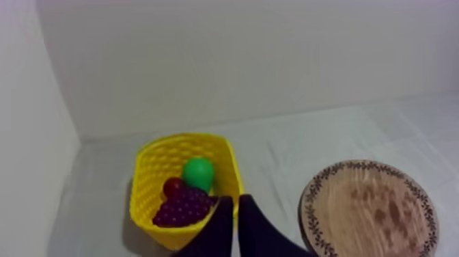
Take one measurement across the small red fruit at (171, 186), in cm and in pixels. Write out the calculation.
True size ≈ 4.5 cm
Opposite edges: (164, 194), (180, 178)
Size in the image = √((180 - 164)² + (194 - 178)²) = 23 px
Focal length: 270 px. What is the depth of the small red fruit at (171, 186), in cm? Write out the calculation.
Distance from the camera = focal length × true size / size in the image = 270 × 4.5 / 23 = 52.8 cm
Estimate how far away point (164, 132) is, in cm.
72.7
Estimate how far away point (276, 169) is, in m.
0.581
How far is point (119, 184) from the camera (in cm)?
56.8
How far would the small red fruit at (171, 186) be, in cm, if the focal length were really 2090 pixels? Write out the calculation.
Distance from the camera = focal length × true size / size in the image = 2090 × 4.5 / 23 = 408.9 cm
